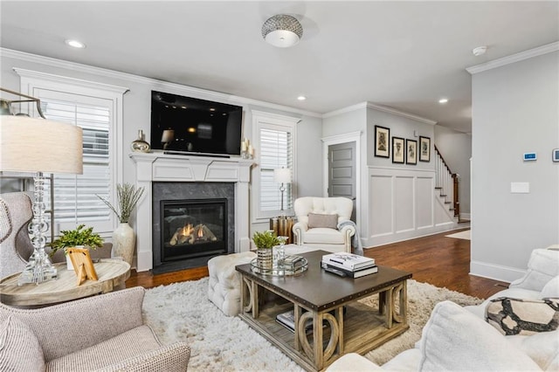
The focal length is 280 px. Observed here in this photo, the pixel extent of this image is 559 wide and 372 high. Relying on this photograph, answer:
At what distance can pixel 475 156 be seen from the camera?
350cm

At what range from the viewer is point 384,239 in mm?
5242

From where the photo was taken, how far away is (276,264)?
2.27 m

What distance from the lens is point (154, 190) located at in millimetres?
3857

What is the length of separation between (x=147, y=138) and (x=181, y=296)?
223 cm

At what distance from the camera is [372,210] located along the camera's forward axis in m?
5.07

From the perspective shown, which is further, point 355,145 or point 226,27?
point 355,145

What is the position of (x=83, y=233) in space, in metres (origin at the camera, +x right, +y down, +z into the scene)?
(-1.28, 0.31, 1.85)

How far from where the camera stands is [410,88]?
4266mm

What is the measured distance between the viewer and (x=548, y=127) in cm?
295

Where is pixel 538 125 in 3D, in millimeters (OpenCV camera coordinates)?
(2751, -645, 3020)

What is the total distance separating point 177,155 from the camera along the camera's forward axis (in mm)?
3965

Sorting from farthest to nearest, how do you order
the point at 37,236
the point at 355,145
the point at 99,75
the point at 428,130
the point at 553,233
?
1. the point at 428,130
2. the point at 355,145
3. the point at 99,75
4. the point at 553,233
5. the point at 37,236

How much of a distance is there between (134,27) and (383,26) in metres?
2.27

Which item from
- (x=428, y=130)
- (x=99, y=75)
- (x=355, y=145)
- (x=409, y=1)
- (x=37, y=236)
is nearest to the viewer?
(x=37, y=236)

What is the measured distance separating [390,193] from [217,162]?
3.29 meters

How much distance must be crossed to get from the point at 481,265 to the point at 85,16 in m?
4.84

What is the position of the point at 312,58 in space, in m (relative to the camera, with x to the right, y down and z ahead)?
(0.38, -1.46, 3.26)

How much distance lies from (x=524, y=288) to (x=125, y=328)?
231 centimetres

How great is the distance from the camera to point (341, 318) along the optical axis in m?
1.72

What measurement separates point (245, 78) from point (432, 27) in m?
2.23
